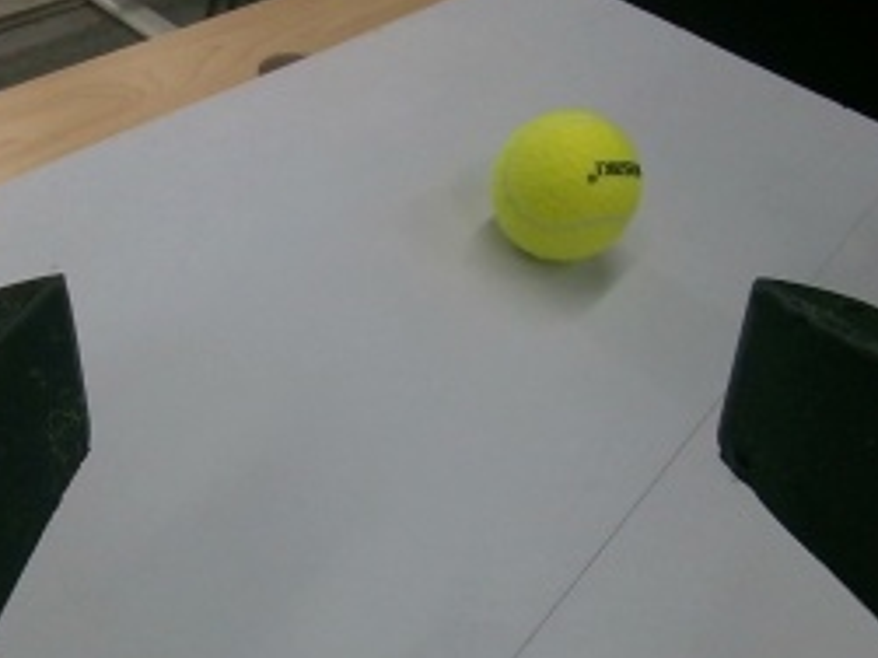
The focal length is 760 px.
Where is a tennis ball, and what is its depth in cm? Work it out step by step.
Location: (564, 180)
Endpoints: (531, 254), (600, 116)
Size in the image = √((600 − 531)² + (254 − 116)²) = 154 px
True size ≈ 6.4 cm
Distance from the camera = focal length × true size ÷ size in the image = 760 × 6.4 ÷ 154 = 31.6 cm
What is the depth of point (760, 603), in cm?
26.0
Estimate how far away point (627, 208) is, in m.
0.328
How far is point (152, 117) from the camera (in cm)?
43.6
